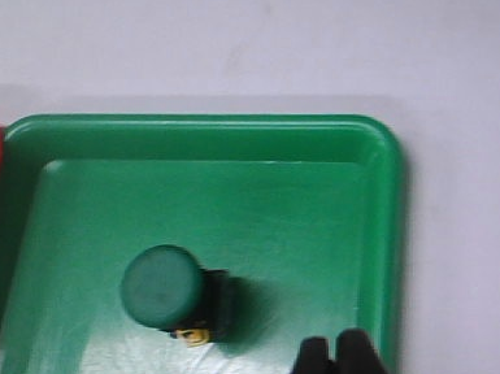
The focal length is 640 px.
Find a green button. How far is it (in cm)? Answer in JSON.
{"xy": [164, 279], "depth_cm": 29.8}
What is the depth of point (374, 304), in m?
0.34
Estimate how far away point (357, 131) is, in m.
0.37
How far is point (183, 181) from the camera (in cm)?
39.8
